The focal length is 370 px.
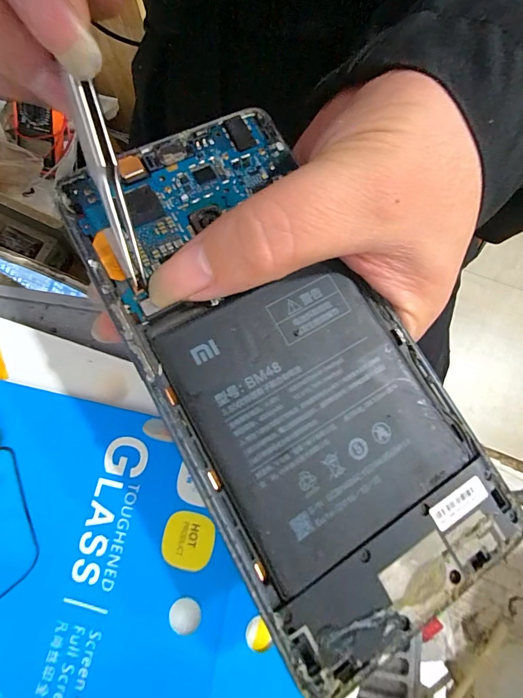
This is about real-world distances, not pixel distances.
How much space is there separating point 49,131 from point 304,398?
2.665ft

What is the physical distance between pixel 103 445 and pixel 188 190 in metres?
0.095

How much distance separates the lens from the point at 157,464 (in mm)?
134

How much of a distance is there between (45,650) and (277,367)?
0.120m

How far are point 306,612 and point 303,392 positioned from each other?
0.053m

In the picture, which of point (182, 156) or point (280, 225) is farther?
point (182, 156)

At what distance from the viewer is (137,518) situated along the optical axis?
0.428 feet

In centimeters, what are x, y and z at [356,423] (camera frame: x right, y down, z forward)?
(2.7, 2.0, 10.8)

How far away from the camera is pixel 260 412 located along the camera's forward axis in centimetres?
10.4

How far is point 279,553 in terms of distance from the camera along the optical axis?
3.93 inches

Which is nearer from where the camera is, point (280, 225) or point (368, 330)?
point (280, 225)

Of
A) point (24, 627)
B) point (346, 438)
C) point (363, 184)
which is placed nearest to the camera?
point (363, 184)

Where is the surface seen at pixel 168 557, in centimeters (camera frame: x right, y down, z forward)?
(-3.1, 6.9, 12.9)

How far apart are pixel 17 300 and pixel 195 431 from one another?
113mm

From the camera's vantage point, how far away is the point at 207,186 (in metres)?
0.112

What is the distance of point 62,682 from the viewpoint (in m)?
0.125

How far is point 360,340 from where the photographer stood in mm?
111

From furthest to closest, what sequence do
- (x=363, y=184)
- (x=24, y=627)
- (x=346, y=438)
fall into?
(x=24, y=627)
(x=346, y=438)
(x=363, y=184)

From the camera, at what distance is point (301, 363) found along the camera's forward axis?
0.353 feet

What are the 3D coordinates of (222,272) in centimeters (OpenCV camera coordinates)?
(-1.0, -2.0, 9.4)

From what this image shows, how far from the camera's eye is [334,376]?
109mm

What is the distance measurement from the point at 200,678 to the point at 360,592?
0.064 meters

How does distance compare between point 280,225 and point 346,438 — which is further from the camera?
point 346,438
